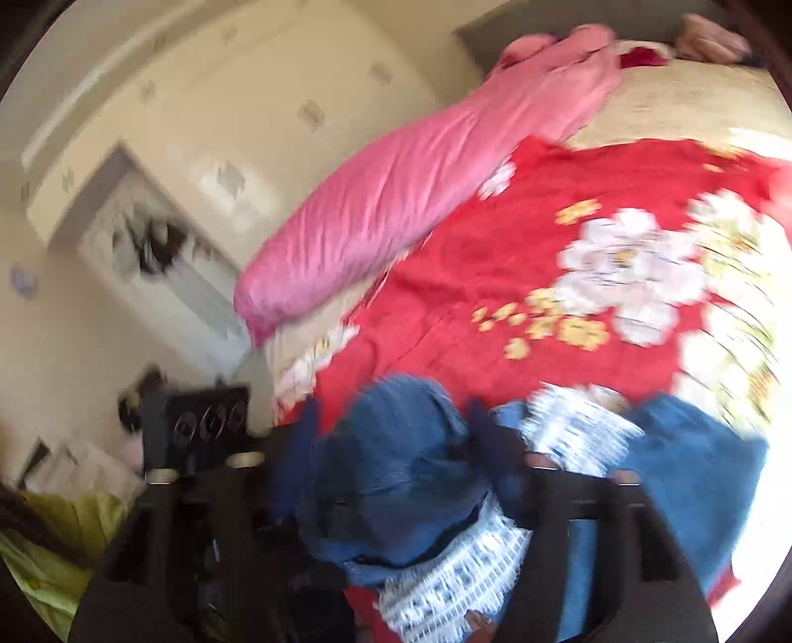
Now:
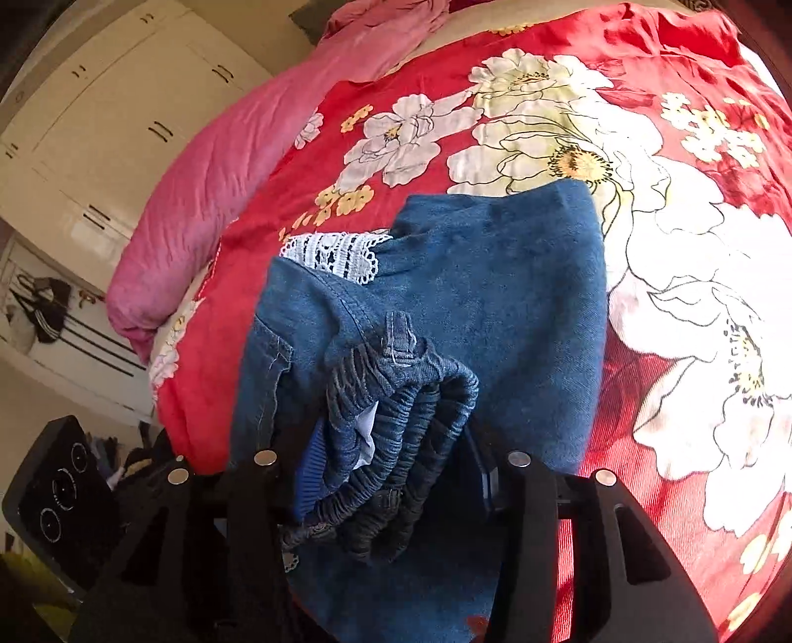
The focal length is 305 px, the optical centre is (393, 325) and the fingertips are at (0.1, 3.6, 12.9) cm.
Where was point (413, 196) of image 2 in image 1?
[662, 393]
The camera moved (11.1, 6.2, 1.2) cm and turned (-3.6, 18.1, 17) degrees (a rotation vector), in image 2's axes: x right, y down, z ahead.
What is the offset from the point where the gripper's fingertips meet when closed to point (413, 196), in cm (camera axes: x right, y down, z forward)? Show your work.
Same point in image 1: (662, 393)
Lens distortion: too large to triangulate
Depth by eye ≈ 16.2 cm
Right of the camera ≈ 1.1 cm
Down from the camera ≈ -7.4 cm
Offset = (right, down, depth) − fingertips = (1.1, -7.4, 16.2) − (0.1, 3.6, 12.9) = (1.0, -11.0, 3.3) cm
Between the fingers? no
